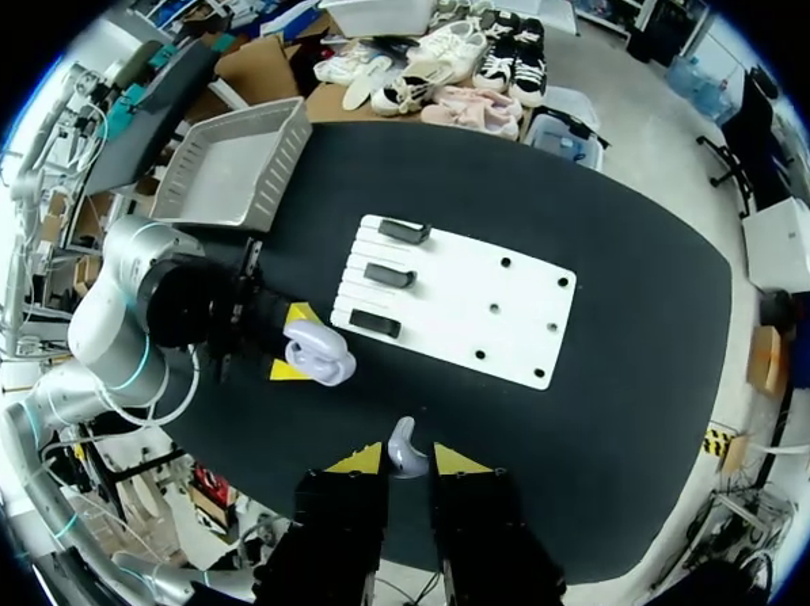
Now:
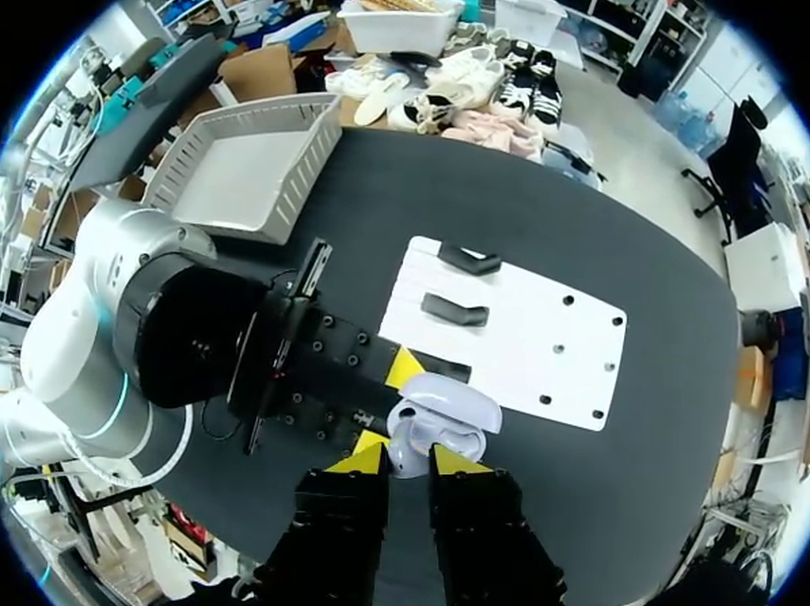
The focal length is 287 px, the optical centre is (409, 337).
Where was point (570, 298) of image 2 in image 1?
[507, 260]
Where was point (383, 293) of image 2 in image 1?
[340, 265]
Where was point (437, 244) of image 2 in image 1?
[380, 220]
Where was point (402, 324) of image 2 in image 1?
[350, 290]
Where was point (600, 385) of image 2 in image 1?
[541, 344]
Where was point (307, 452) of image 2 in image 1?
[286, 397]
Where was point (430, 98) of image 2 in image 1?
[407, 79]
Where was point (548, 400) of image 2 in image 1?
[482, 355]
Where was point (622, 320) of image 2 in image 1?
[568, 281]
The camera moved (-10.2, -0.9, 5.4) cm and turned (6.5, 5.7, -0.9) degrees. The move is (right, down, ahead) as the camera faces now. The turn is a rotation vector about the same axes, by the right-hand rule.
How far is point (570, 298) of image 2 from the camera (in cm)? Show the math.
Same point in image 1: (507, 260)
Lens distortion: too large to triangulate
Estimated depth: about 29.7 cm
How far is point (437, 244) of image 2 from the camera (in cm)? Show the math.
Same point in image 1: (380, 220)
Lens distortion: small
Without the rotation = (380, 220) rotated by (-6.5, -5.7, 0.9) degrees = (354, 254)
Shift in x = 354 - 437 = -83 px
Pixels from centre = 354 - 409 = -55 px
Depth = (focal length * move right - pixels from centre * move ahead) / shift = (287 * (-10.2) - (-55) * 5.4) / (-83) = (-2927.4 - (-297)) / (-83) = -2630.4 / (-83) = 31.7 cm
